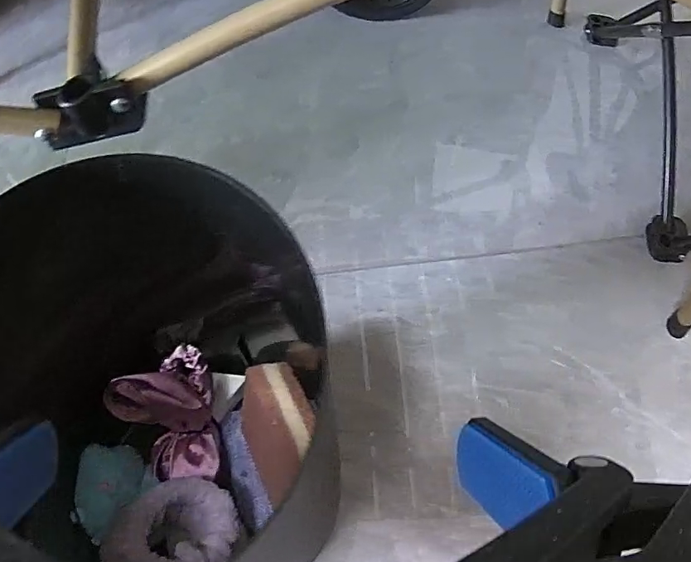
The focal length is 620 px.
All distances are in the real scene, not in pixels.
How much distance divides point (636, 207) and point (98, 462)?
555 mm

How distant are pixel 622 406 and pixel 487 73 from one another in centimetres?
40.3

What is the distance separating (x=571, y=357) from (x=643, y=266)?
128mm

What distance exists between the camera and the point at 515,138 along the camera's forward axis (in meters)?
0.632

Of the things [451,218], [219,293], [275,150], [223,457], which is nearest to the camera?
[219,293]

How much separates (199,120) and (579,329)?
1.512ft

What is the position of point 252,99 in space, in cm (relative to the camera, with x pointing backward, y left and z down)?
(-68.1, 10.4, -20.8)

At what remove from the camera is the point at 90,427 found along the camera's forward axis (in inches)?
17.33

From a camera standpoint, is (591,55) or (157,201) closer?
(157,201)

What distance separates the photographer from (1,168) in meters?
0.662

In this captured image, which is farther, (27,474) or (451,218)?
(451,218)

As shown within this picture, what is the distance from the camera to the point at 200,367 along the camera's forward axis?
0.455 m

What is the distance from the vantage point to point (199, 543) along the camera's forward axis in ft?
1.246

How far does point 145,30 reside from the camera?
2.505ft

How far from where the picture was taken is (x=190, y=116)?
26.54 inches

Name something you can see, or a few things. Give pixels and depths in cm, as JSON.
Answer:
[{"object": "black bin", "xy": [100, 342], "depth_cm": 42.5}]

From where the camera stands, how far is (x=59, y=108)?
0.819 ft

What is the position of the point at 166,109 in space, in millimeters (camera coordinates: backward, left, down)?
(-683, 207, -203)
